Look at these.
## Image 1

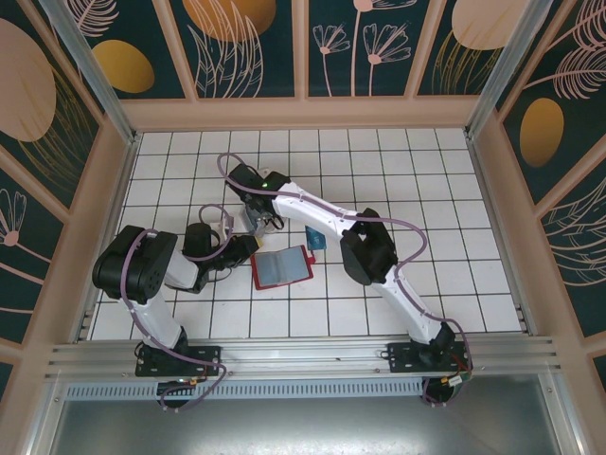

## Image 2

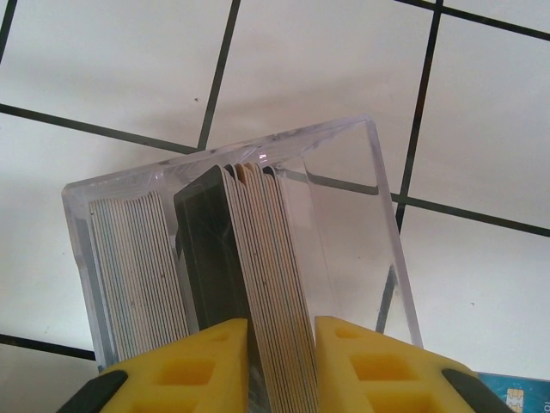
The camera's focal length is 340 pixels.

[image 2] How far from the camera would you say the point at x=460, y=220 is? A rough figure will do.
Close to 0.17m.
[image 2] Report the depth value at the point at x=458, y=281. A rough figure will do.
Close to 0.16m.
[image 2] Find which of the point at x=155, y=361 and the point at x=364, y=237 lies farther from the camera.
Probably the point at x=364, y=237.
